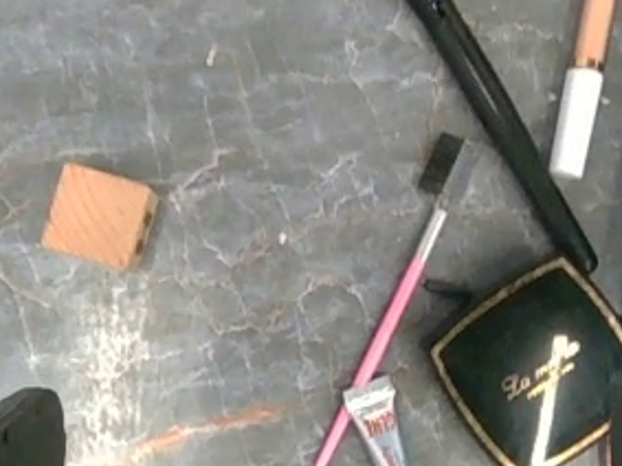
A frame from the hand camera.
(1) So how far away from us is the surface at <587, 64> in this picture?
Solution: 0.354 metres
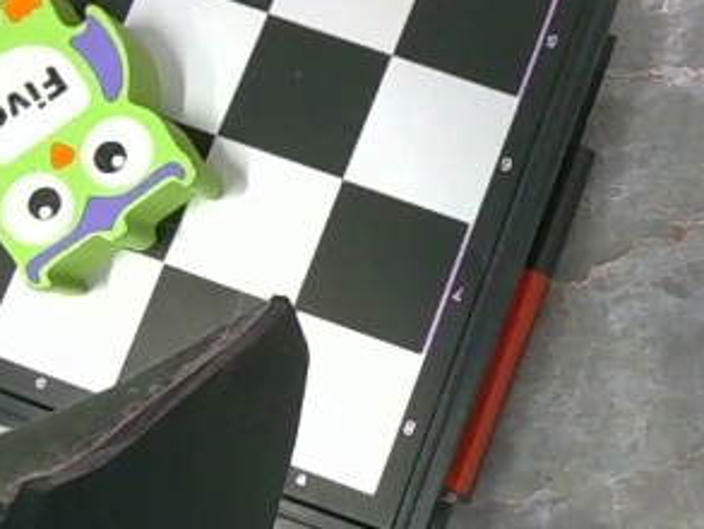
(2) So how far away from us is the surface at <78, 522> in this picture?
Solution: 0.093 metres
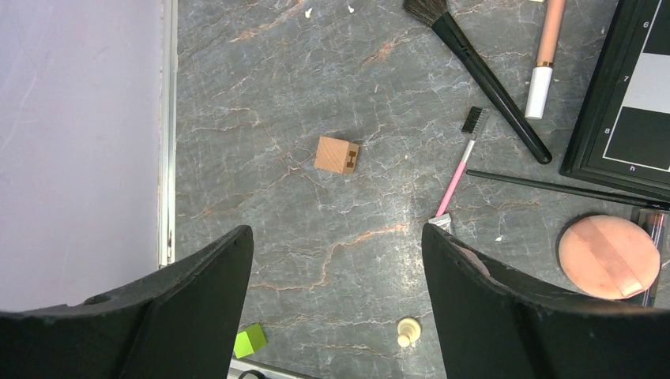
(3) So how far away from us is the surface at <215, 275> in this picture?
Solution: 0.103 metres
